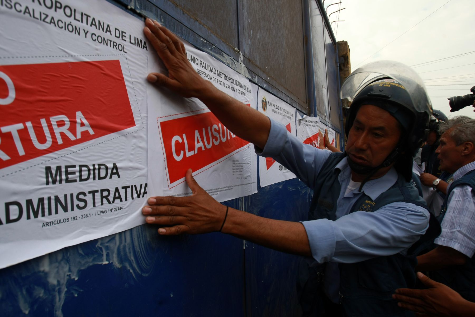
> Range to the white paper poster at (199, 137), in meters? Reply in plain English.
Looking through the camera, the white paper poster at (199, 137) is about 0.71 meters away.
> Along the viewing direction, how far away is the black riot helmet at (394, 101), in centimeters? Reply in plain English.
The depth of the black riot helmet at (394, 101) is 75 centimeters.
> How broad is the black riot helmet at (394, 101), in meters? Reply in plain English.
From the image, the width of the black riot helmet at (394, 101) is estimated at 0.21 meters.
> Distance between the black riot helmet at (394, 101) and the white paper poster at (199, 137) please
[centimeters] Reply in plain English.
As the crow flies, the black riot helmet at (394, 101) to the white paper poster at (199, 137) is 47 centimeters.
